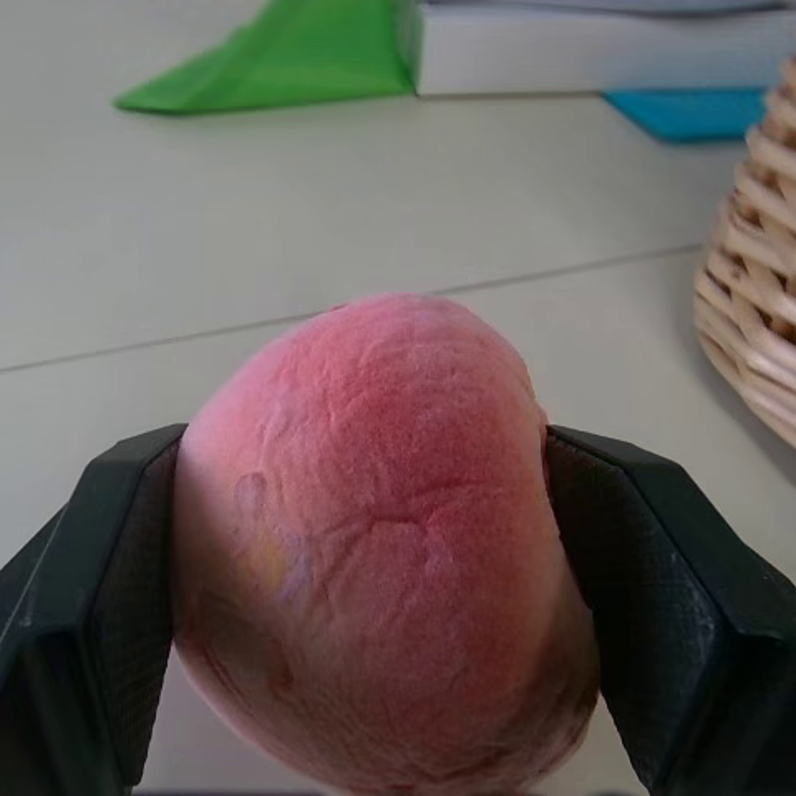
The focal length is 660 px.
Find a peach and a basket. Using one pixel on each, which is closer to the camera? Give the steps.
Peach: at (383, 622), depth: about 6.8 cm
Basket: at (766, 281), depth: about 14.9 cm
Depths: 6.8 < 14.9
Answer: peach
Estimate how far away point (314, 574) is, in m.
0.070
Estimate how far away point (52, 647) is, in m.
0.060
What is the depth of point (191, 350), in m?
0.186
